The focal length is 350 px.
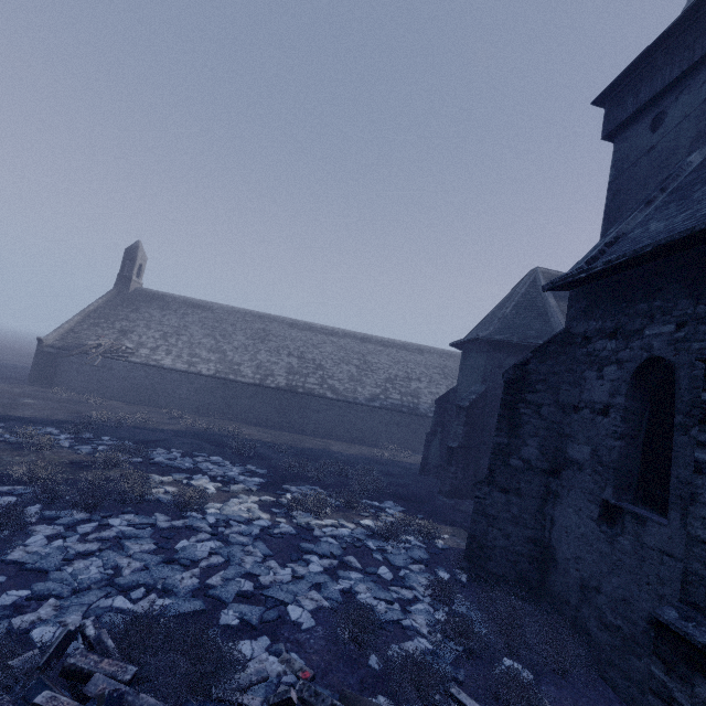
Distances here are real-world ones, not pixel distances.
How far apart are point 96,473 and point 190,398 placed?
16.3 metres

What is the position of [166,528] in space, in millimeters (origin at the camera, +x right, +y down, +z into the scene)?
(-4221, 3972, 7969)

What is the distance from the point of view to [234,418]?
25.4 metres

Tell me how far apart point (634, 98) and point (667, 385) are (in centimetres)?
1032

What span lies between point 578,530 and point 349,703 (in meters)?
5.21

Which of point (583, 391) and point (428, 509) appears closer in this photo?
point (583, 391)

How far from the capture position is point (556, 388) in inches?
316

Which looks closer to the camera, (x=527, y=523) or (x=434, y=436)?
(x=527, y=523)

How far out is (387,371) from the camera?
29906 millimetres

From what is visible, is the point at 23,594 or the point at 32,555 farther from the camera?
the point at 32,555

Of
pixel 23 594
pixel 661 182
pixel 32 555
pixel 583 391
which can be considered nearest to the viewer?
pixel 23 594

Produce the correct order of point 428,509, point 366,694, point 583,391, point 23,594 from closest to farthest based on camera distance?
point 366,694, point 23,594, point 583,391, point 428,509

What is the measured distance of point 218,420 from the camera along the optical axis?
24031mm

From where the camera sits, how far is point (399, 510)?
12227 mm

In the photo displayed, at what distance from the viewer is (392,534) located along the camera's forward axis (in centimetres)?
959

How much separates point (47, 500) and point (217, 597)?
16.6 feet

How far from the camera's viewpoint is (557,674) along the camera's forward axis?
5.73 metres

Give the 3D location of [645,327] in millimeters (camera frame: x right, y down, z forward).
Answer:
(5250, -465, 6328)

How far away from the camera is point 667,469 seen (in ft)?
19.0

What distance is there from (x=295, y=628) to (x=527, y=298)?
16.4 metres

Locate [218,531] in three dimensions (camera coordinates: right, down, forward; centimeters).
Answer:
(-316, 420, 831)

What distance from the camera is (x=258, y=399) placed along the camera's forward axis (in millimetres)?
25656

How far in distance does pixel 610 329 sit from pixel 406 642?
22.5ft
